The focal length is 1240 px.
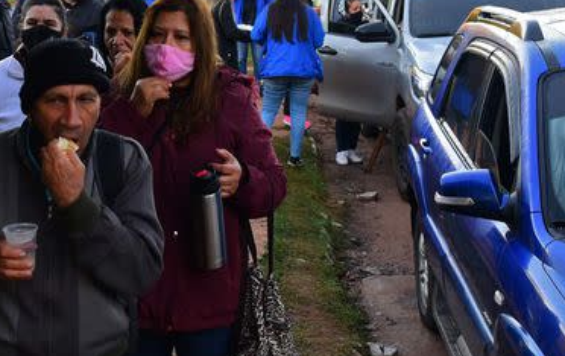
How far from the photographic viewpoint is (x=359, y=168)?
1241 centimetres

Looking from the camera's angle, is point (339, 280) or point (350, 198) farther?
point (350, 198)

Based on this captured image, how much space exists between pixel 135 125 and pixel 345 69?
25.7 ft

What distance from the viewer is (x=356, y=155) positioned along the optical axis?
12.6m

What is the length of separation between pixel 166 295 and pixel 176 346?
0.24 m

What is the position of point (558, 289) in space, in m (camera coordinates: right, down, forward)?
(0.86, 0.35, 4.01)

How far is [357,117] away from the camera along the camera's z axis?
1157 cm

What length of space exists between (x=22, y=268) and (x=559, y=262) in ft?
6.59

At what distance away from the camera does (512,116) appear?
16.5ft

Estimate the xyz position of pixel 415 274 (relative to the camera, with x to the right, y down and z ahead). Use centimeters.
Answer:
(81, 59, 771)

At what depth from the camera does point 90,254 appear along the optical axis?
2955 millimetres

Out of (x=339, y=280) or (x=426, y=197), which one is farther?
(x=339, y=280)

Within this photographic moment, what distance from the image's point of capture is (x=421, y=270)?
289 inches

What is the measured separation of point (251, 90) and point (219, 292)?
0.69 metres

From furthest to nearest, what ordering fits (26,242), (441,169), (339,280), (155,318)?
(339,280) → (441,169) → (155,318) → (26,242)

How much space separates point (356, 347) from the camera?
22.8 ft

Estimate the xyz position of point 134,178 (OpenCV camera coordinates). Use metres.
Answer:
(-0.38, 0.00, 3.17)

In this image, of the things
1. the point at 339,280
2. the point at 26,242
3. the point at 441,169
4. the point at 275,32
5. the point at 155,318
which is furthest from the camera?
the point at 275,32

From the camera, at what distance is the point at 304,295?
7.71 m

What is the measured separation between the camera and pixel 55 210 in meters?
2.90

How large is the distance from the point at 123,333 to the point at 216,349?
91cm

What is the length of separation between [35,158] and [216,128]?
3.27ft

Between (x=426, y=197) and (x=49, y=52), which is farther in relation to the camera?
(x=426, y=197)
